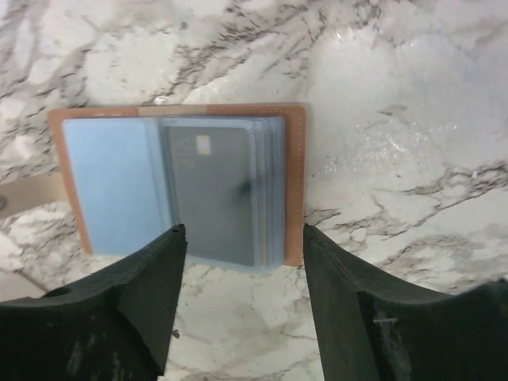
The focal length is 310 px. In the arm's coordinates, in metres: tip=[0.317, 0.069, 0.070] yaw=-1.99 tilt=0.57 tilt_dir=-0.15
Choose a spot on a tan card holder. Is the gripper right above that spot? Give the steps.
Tan card holder: pixel (25, 194)
Going straight down, the gripper lands at: (256, 207)
Offset right in the image: about -0.177 m
Offset up in the image: about -0.006 m (measured parallel to the ground, though from here the point appears above the landing spot)
Image right, in the arm's axes = (cos(yaw), sin(yaw)) = (cos(-1.99), sin(-1.99)) = (-0.407, -0.913)
Image up, in the arm's axes = (-sin(yaw), cos(yaw)) = (0.913, -0.407)
Move = offset right * image right + offset up * image up = -0.177 * (-0.407, -0.913) + (-0.006) * (0.913, -0.407) = (0.067, 0.164) m
Target = tip + move = (0.317, 0.069) + (0.067, 0.164) = (0.384, 0.233) m
Length of the move = sqrt(0.067^2 + 0.164^2) = 0.177 m
Lined up (within 0.02 m)? 0.177 >= 0.02, so no
